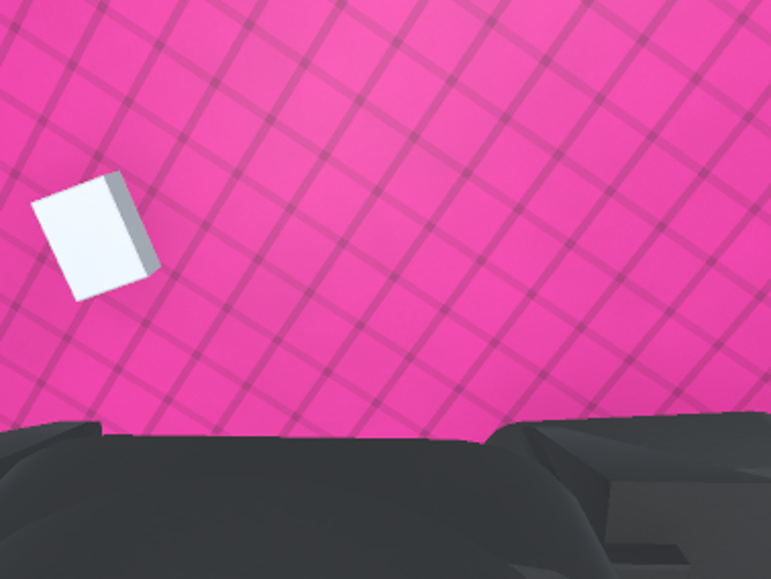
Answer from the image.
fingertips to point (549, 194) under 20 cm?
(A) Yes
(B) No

(A)

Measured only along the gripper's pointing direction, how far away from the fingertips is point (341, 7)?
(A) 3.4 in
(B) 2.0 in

(A)

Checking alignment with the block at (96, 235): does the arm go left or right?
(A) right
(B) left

(B)

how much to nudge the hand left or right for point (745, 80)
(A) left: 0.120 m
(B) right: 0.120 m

(B)

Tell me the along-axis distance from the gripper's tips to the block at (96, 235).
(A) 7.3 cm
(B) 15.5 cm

(A)

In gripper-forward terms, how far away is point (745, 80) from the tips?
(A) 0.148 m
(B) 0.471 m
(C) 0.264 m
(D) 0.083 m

(D)

